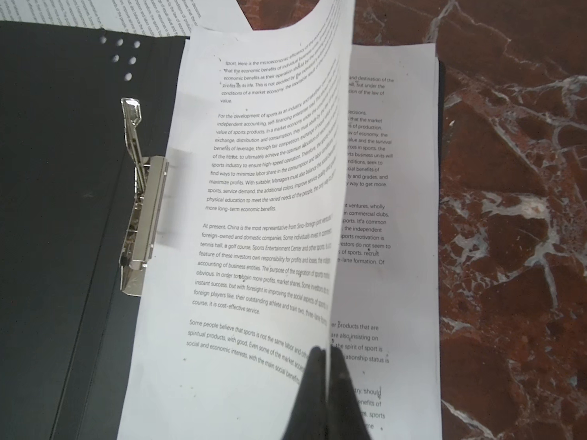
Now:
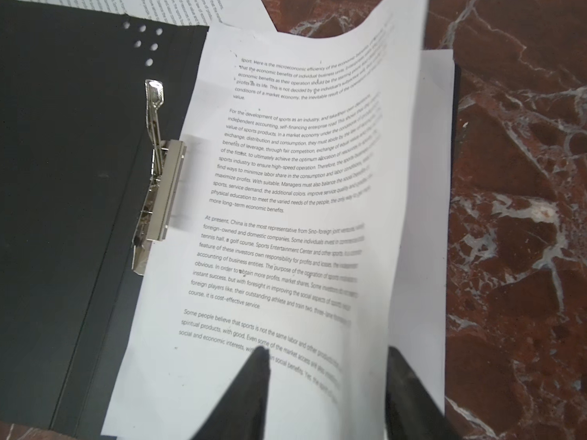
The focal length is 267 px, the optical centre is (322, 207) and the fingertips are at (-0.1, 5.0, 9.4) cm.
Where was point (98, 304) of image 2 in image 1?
[91, 326]
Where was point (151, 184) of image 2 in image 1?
[135, 202]
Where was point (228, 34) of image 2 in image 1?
[211, 39]
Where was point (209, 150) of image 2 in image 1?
[193, 162]
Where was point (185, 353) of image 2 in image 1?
[194, 364]
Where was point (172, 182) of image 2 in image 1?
[155, 199]
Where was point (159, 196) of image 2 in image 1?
[144, 215]
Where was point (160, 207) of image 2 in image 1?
[145, 226]
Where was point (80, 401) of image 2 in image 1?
[78, 424]
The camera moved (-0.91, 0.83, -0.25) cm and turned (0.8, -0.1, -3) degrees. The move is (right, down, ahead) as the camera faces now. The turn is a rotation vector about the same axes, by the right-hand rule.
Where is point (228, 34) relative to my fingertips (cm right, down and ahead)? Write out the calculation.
In image 1: (211, 39)
Lens distortion: small
Corrected for the turn = (211, 39) rotated by (-0.8, 0.1, 3) degrees = (221, 39)
Parallax in x = 221 − 228 = -7 px, too small to triangulate
Depth ≈ 23.7 cm
Right of the camera ≈ -8.3 cm
Down from the camera ≈ -14.4 cm
From the fingertips = (right, down, depth) − fingertips = (-8.3, -14.4, 23.7) − (-0.1, 5.0, 9.4) = (-8.2, -19.4, 14.3) cm
Between the fingers? no
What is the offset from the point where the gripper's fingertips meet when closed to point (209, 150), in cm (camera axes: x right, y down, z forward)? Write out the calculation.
In image 1: (193, 162)
Lens distortion: small
Corrected for the turn = (193, 162) rotated by (-0.8, 0.1, 3) degrees = (196, 159)
Parallax in x = 196 − 209 = -13 px
Pixels from centre = 196 − 322 = -126 px
Depth = (focal length × move right − pixels from centre × move ahead) / parallax = (267 × (-0.91) − (-126) × (-0.25)) / (-13) = (-242.97 − 31.5) / (-13) = -274.47 / (-13) = 21.1 cm
Right of the camera ≈ -9.0 cm
Down from the camera ≈ -4.2 cm
From the fingertips = (right, down, depth) − fingertips = (-9.0, -4.2, 21.1) − (-0.1, 5.0, 9.4) = (-8.9, -9.2, 11.7) cm
Between the fingers? no
